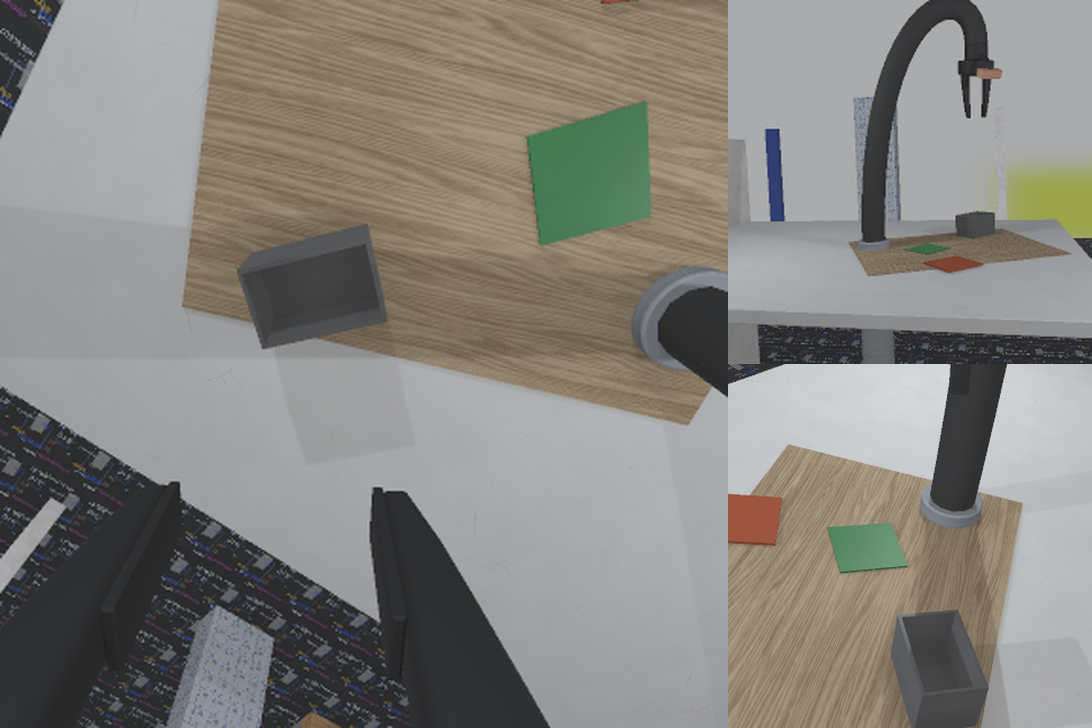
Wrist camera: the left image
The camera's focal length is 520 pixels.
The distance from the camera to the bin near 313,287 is 18.1 in.
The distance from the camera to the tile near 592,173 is 16.8 in.
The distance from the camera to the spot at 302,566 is 23.8 in.
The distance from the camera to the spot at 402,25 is 15.1 in.
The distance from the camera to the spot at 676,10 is 15.2 in.
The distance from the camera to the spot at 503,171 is 16.8 in.
